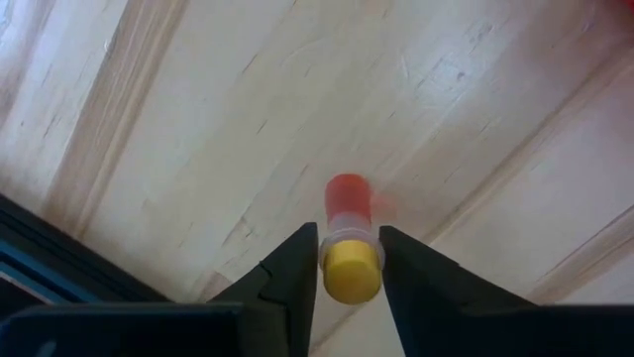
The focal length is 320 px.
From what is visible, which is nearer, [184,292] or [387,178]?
[387,178]

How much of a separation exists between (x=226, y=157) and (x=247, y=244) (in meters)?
0.046

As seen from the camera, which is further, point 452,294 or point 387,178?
point 387,178

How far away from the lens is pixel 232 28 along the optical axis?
5.03 inches

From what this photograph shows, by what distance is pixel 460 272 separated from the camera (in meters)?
0.071

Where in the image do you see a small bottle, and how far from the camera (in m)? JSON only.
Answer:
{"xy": [348, 238], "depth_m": 0.089}

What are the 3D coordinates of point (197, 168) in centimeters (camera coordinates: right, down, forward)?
(-5.7, -0.6, 15.0)

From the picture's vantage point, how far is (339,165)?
142 millimetres

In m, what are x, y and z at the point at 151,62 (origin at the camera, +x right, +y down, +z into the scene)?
(-0.072, -0.051, 0.136)

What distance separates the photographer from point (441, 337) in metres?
0.064

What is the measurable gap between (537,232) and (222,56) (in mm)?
157

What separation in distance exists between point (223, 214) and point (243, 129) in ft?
0.146

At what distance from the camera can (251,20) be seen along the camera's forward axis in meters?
0.126

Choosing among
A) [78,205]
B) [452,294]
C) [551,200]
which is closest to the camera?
[452,294]

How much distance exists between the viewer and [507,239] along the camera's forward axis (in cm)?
14.5

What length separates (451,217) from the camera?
14.5cm

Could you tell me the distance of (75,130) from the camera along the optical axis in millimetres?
151

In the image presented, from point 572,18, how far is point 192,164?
16.2 centimetres
